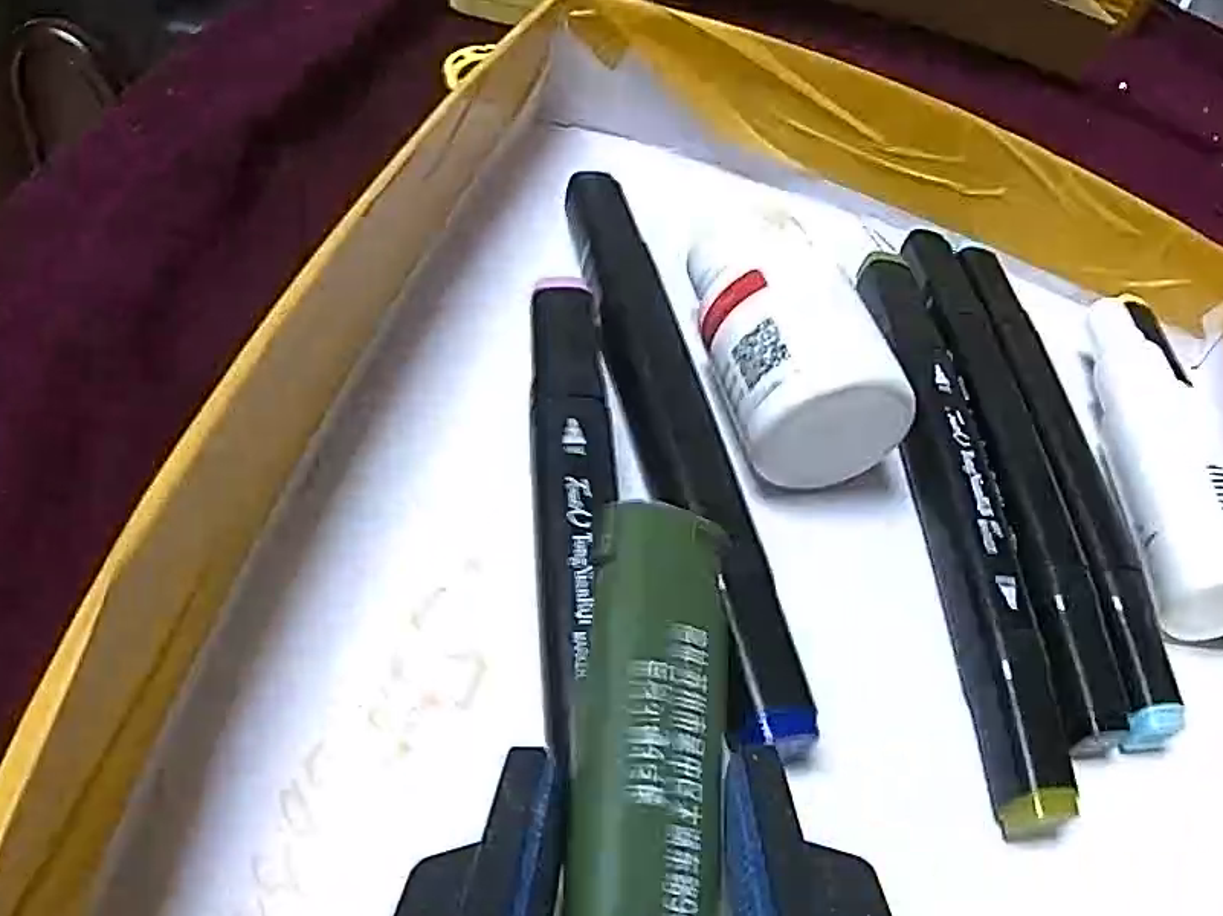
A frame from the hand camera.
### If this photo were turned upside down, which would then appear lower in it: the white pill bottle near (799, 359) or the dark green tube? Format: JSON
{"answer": "the white pill bottle"}

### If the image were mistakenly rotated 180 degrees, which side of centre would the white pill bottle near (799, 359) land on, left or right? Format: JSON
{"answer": "left"}

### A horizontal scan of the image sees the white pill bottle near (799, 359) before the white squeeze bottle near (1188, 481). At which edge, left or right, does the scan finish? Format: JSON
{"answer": "right"}

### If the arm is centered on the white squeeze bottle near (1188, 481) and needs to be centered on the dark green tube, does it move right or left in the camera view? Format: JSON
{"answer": "left"}

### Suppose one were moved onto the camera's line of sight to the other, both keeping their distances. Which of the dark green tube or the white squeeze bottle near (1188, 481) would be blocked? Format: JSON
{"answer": "the white squeeze bottle"}

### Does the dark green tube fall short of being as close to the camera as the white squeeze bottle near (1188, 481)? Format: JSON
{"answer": "no"}

